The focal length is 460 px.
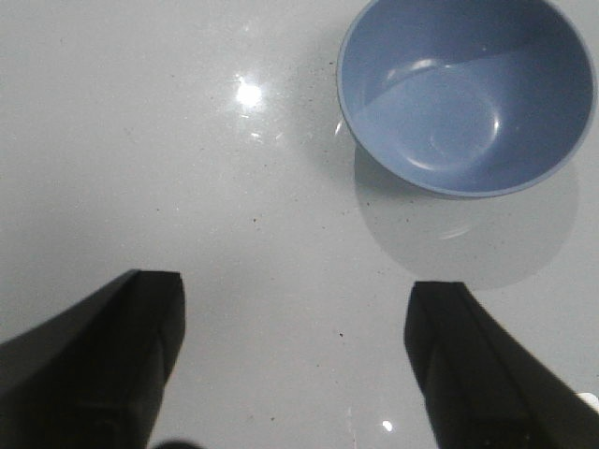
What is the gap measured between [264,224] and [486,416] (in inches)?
8.72

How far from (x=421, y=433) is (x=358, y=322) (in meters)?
0.07

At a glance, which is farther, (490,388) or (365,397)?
(365,397)

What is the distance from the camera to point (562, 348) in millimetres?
258

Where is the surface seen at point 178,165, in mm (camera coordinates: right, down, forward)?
(-80, -25, 301)

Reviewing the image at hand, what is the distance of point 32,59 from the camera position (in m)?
0.33

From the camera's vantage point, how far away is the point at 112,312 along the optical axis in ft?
0.30

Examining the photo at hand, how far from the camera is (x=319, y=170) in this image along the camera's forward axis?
0.29 metres

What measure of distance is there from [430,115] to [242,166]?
0.13m

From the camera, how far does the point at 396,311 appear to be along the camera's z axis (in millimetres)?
268

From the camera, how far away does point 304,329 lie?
26.8 cm

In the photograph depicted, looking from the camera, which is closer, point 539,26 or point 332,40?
point 539,26

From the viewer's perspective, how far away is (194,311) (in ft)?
0.90

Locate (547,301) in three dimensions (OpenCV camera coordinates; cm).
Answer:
(14.2, 5.6, 26.6)

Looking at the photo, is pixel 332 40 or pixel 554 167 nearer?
pixel 554 167

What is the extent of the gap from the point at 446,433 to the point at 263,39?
0.29 meters

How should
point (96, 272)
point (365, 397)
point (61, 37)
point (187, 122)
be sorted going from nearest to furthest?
point (365, 397) < point (96, 272) < point (187, 122) < point (61, 37)

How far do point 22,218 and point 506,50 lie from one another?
0.32 meters

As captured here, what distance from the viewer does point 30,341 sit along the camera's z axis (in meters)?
0.08

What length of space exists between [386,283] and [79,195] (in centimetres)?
20.3

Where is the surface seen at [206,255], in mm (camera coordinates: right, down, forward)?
(-58, 32, 283)

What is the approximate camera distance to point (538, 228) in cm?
27.8

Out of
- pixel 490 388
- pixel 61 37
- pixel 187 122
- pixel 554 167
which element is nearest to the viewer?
pixel 490 388
